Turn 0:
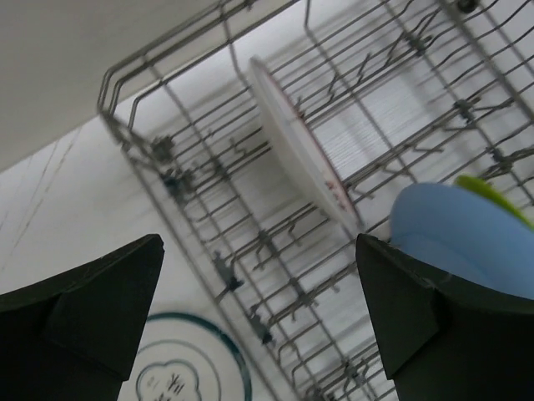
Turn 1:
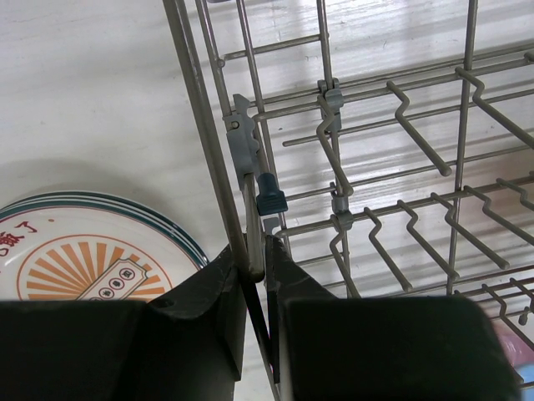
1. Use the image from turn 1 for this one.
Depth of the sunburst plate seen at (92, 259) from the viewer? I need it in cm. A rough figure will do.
around 26 centimetres
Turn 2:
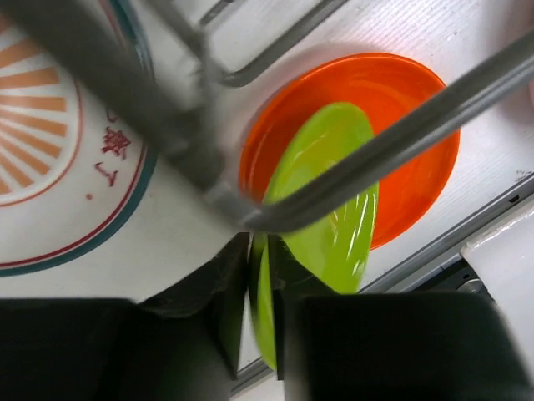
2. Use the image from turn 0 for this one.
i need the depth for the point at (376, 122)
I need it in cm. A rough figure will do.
around 45 centimetres
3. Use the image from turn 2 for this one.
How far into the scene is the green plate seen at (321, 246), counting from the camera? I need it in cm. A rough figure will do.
around 20 centimetres
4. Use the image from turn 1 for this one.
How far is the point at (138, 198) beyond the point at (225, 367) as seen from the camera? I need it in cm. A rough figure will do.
around 18 centimetres
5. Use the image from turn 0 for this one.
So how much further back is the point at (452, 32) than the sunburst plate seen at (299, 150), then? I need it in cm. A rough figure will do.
around 22 centimetres
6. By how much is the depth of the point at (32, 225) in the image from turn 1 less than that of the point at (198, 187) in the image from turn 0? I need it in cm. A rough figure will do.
20 centimetres
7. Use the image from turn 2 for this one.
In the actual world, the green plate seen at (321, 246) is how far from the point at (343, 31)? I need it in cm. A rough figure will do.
around 12 centimetres
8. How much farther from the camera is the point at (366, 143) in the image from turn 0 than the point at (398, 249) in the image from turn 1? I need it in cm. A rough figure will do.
15 centimetres
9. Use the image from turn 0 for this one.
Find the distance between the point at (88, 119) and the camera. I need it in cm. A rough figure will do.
around 45 centimetres
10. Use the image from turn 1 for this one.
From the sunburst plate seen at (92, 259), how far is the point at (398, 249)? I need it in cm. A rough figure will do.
around 26 centimetres
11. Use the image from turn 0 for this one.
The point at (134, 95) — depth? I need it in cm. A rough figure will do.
around 46 centimetres
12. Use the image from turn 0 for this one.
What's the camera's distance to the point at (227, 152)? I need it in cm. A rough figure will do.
around 44 centimetres
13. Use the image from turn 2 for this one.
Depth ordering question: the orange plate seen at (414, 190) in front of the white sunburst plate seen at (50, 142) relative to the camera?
no
